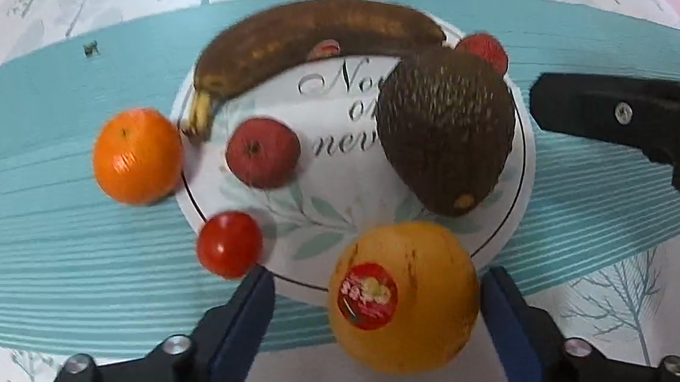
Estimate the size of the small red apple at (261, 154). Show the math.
Real size ~ 3.0 cm
Endpoints: (255, 188), (269, 118)
Size in pixels = sqrt((269 - 255)**2 + (188 - 118)**2) = 71 px
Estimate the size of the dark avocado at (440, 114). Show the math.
Real size ~ 6.4 cm
Endpoints: (397, 64), (497, 182)
Size in pixels = sqrt((497 - 397)**2 + (182 - 64)**2) = 155 px
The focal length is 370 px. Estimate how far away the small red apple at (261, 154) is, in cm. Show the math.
Distance from the camera = focal length * real size / size in pixels = 370 * 3.0 / 71 = 15.6 cm
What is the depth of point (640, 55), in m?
0.269
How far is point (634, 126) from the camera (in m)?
0.071
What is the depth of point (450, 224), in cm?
16.8
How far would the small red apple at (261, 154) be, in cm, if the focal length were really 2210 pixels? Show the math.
Distance from the camera = focal length * real size / size in pixels = 2210 * 3.0 / 71 = 93.4 cm
